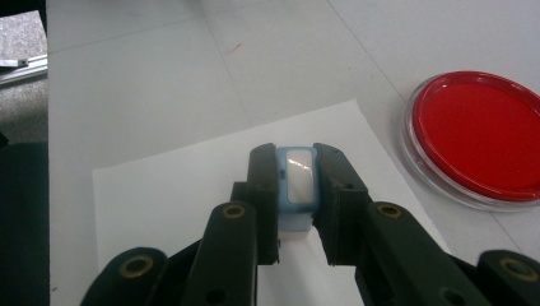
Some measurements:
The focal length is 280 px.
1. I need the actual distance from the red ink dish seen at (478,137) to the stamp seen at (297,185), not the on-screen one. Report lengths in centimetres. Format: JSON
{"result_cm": 11.0}
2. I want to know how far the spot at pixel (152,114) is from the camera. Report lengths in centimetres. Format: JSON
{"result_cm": 15.9}
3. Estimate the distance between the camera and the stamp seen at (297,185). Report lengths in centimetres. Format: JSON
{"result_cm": 9.0}
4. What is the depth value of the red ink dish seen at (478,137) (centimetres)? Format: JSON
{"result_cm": 13.9}
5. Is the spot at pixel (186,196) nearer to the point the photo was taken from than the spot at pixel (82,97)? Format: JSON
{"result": true}
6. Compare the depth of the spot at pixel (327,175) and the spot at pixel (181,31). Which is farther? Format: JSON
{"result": "spot at pixel (181,31)"}
